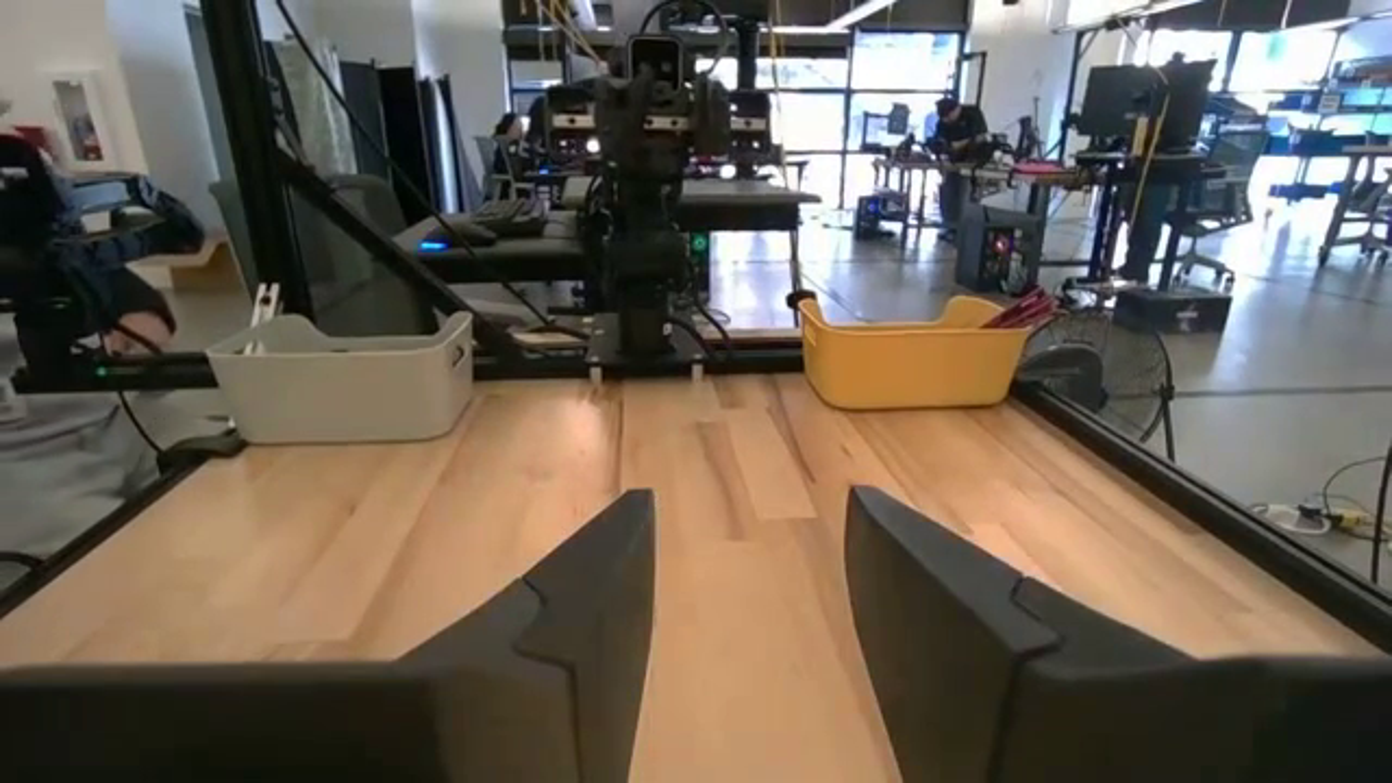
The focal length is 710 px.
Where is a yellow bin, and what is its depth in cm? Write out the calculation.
Position in the image: (881, 366)
Endpoints: (806, 354), (1021, 351)
Size in the image = sqrt((1021 - 806)**2 + (354 - 351)**2) = 215 px
Actual size ~ 19.3 cm
Distance from the camera = focal length * actual size / size in the image = 710 * 19.3 / 215 = 63.7 cm
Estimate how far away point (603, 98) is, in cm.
54.2
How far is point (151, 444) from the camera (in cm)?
56.7
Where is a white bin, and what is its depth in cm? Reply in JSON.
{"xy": [320, 390], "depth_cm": 56.6}
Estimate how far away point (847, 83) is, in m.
4.71
